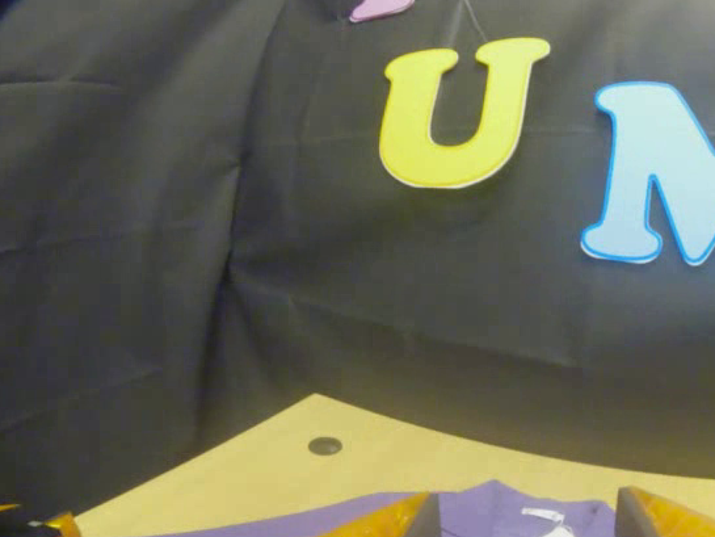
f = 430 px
- How far is point [465, 332] from where the picture was taken? Tell me briefly.
- Around 61.9 cm.
- How far is point [373, 454] from where the picture was taken? Tell me briefly.
- Around 57.9 cm.
- How far is point [699, 125] from where the picture was taken? Tell me briefly.
- Around 38.7 cm.
- How far is point [441, 57] from where the picture was taken? Tell me briefly.
- Around 65.0 cm.
